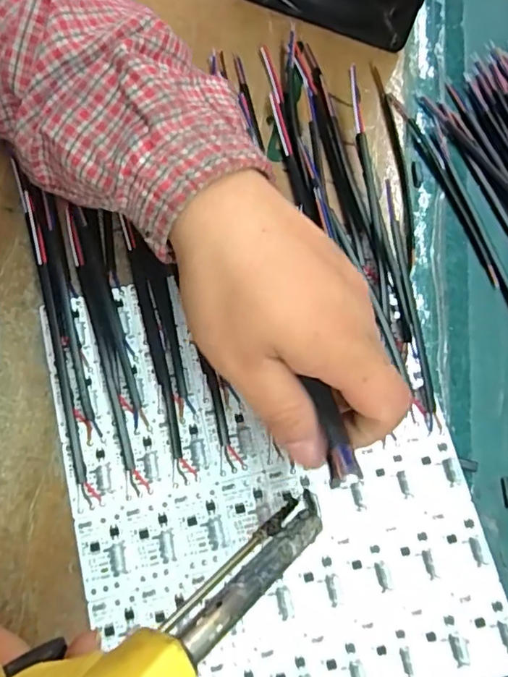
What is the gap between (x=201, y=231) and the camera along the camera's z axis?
219 mm

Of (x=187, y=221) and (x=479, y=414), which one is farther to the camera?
(x=479, y=414)

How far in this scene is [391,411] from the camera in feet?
0.756

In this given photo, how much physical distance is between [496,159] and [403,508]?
219 mm

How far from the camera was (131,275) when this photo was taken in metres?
0.314

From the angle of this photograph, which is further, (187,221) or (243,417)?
(243,417)

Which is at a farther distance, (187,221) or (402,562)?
(402,562)

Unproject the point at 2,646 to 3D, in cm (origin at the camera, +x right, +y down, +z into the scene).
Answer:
(-10.4, 12.7, 22.1)

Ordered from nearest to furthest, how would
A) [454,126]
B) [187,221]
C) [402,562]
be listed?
1. [187,221]
2. [402,562]
3. [454,126]

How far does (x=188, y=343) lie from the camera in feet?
1.003

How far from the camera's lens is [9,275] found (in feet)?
1.016

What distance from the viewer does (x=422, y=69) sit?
0.358 m

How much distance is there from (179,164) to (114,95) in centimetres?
4.5

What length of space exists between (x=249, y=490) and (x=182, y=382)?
0.068 metres

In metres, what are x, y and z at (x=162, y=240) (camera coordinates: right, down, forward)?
(-0.042, -0.044, 0.239)

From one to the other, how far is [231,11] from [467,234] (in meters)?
0.219

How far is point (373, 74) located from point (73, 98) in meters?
0.205

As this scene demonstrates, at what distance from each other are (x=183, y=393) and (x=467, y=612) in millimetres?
181

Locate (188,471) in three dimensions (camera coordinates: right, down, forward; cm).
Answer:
(-3.6, 7.1, 28.8)

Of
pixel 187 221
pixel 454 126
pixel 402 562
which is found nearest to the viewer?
pixel 187 221

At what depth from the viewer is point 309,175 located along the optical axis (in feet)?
1.026

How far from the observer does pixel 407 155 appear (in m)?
0.340

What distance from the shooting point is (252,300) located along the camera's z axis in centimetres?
21.6
